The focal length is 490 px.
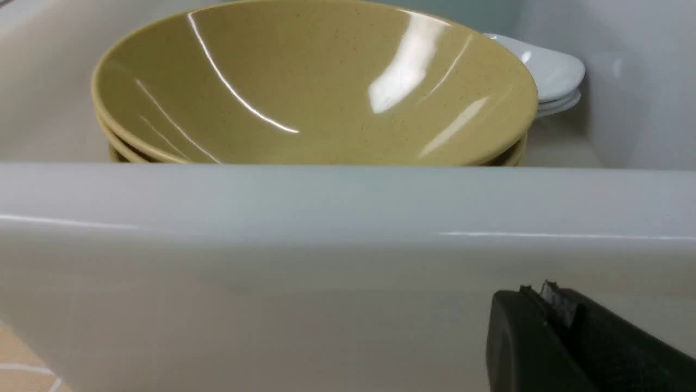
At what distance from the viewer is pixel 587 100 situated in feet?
1.40

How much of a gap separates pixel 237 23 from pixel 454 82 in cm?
14.5

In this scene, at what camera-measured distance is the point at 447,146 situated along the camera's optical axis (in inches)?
11.25

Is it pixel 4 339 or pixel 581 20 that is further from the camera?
pixel 581 20

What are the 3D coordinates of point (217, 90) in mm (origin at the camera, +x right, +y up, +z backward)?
(-84, 71, -313)

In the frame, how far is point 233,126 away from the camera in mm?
315

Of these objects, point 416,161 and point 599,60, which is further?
point 599,60

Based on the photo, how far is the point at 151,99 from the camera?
273 millimetres

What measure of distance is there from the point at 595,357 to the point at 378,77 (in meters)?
0.27

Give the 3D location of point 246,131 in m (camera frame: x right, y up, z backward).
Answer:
(-0.067, 0.046, -0.319)

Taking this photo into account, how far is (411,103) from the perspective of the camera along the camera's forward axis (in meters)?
0.32

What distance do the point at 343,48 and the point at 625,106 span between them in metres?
0.22

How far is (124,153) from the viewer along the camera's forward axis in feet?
0.69

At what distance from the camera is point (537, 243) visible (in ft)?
0.40

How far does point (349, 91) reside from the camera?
13.38 inches

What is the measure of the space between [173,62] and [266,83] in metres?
0.06

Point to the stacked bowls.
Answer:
[305, 81]

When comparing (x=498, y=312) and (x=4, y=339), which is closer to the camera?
(x=498, y=312)
